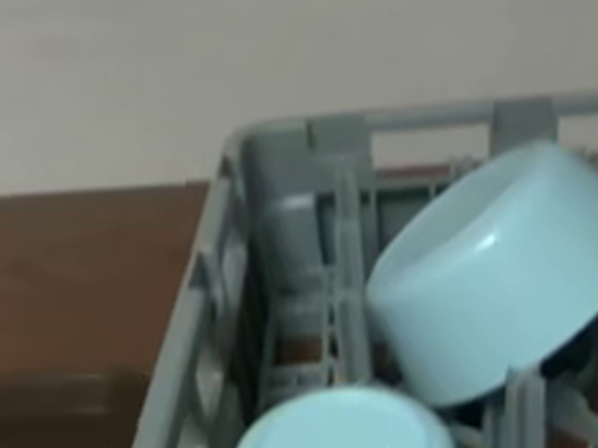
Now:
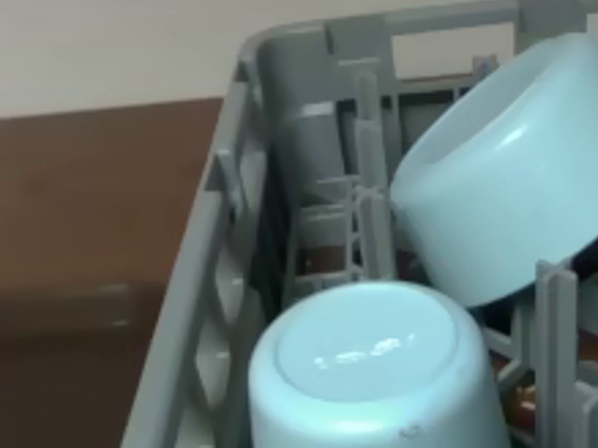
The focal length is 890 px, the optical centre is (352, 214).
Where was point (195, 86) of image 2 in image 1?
[181, 166]
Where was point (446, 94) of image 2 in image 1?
[422, 191]
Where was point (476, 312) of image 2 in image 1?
[448, 413]
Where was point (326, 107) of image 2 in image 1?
[306, 200]
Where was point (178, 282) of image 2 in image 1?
[160, 382]
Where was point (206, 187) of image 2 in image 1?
[189, 284]
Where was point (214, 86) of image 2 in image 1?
[199, 167]
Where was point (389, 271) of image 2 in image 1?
[364, 367]
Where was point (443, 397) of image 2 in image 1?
out of view
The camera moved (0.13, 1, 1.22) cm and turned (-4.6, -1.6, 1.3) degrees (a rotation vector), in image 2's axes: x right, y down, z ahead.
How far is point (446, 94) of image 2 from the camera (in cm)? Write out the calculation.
In image 1: (422, 191)
Lens distortion: small
Without the rotation = (422, 191) rotated by (4.6, 1.6, -1.3) degrees = (446, 117)
Shift in y = 117 - 94 = 23 px
Pixels from centre = 117 - 214 = -97 px
Depth = (focal length · move down - pixels from centre · move ahead) / shift = (890 · 1 - (-97) · 1.22) / 23 = (890 - (-118.34)) / 23 = 1008.34 / 23 = 43.8 cm
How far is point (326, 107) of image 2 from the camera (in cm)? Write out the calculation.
In image 1: (306, 200)
Lens distortion: small
Without the rotation = (306, 200) rotated by (4.6, 1.6, -1.3) degrees = (330, 129)
Shift in y = 129 - 107 = 22 px
Pixels from centre = 129 - 214 = -85 px
Depth = (focal length · move down - pixels from centre · move ahead) / shift = (890 · 1 - (-85) · 1.22) / 22 = (890 - (-103.7)) / 22 = 993.7 / 22 = 45.2 cm
